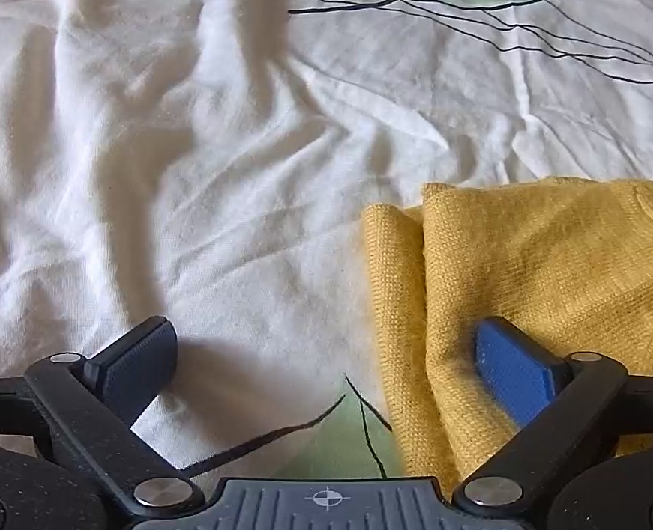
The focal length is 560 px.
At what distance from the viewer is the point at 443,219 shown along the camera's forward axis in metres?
0.159

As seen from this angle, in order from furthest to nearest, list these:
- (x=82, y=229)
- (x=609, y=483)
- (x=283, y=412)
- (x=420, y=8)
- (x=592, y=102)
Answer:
(x=420, y=8), (x=592, y=102), (x=82, y=229), (x=283, y=412), (x=609, y=483)

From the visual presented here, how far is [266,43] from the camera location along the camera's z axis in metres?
0.241

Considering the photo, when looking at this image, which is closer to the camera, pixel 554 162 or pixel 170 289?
pixel 170 289

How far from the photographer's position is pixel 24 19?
0.726 ft

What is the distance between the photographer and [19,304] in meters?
0.141

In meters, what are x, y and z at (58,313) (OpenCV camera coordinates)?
(-0.074, 0.015, 0.142)

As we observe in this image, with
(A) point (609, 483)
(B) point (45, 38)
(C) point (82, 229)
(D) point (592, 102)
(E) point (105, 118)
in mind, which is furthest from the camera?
(D) point (592, 102)

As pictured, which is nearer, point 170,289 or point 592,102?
point 170,289

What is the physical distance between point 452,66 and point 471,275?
0.146 m

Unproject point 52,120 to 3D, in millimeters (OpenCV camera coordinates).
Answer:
(-102, -52, 185)

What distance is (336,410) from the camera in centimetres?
14.2

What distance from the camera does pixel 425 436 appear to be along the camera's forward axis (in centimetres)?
13.5

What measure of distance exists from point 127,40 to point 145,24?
0.018 metres

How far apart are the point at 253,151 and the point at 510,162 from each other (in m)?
0.102

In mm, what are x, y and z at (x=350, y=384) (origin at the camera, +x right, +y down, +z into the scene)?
(6, 32, 147)

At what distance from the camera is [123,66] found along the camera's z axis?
20.7 centimetres

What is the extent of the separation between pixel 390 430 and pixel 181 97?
0.475 feet

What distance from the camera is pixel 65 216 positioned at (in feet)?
0.530

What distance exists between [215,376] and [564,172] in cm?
16.0

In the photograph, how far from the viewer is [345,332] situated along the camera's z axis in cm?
15.7

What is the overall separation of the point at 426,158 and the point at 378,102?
0.036 meters

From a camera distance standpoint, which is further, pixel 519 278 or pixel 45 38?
pixel 45 38
